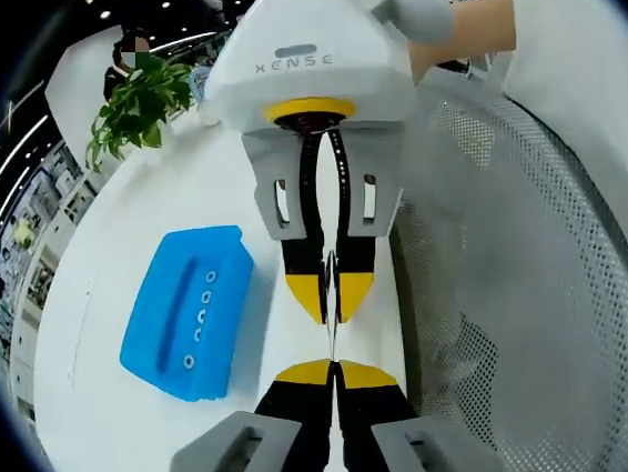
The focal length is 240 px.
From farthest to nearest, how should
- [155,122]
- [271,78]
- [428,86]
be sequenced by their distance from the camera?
[155,122] → [428,86] → [271,78]

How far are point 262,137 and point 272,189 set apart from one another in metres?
0.029

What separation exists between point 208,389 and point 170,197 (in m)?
0.404

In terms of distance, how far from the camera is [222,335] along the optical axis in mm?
183

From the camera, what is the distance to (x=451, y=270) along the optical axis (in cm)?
18.1

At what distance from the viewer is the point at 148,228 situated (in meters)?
0.375

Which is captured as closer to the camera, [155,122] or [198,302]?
[198,302]

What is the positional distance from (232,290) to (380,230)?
0.497ft

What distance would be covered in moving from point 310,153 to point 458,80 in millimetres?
198

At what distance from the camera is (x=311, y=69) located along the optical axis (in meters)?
0.044

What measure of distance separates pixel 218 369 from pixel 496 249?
9.75 inches

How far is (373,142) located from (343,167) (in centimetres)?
2.0

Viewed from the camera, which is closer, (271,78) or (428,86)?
(271,78)

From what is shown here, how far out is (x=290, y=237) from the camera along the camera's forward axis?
0.131 m

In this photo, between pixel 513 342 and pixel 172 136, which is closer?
pixel 513 342

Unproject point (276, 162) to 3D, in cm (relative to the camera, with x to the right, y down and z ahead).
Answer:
(-2.0, -3.8, 11.6)

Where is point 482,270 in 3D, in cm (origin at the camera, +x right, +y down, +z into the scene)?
(13.1, 2.6, 14.7)

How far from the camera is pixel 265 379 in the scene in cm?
17.5

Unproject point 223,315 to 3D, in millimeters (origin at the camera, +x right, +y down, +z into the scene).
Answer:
(-82, 69, 188)

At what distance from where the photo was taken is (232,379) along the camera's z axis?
0.589ft

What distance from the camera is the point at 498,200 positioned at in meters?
0.139

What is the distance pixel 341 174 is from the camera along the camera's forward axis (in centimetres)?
12.0

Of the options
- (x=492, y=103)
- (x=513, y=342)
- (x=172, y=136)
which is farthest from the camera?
(x=172, y=136)
